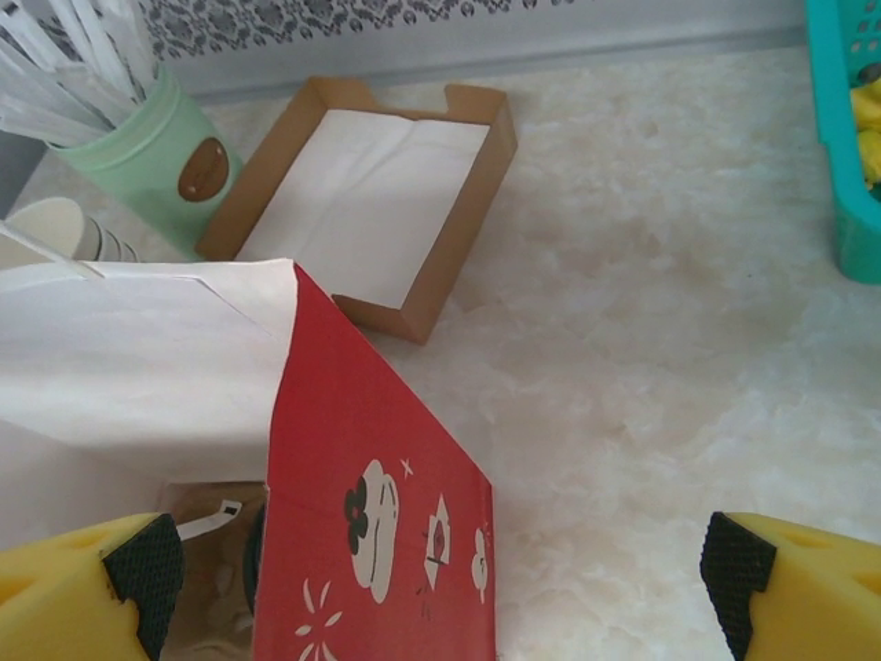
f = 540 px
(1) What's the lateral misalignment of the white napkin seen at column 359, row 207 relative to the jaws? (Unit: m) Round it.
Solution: Lining my fingers up with the white napkin seen at column 359, row 207 takes a sideways move of 0.07 m to the left.
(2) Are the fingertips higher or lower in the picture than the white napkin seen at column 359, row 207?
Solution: The fingertips are lower in the picture.
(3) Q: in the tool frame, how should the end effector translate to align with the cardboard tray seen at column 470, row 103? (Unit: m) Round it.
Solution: Aligning the claw with the cardboard tray seen at column 470, row 103 in the tool frame takes 0.03 m to the right and 0.05 m up.
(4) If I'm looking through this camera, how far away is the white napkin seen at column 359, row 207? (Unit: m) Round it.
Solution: The white napkin seen at column 359, row 207 lies at roughly 0.47 m from the camera.
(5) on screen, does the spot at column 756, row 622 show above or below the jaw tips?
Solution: In the image, the spot at column 756, row 622 is below the jaw tips.
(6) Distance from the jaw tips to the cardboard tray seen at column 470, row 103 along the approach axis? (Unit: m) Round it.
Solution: Projected onto the approach axis, the distance from the fingertips to the cardboard tray seen at column 470, row 103 comes to 0.43 m.
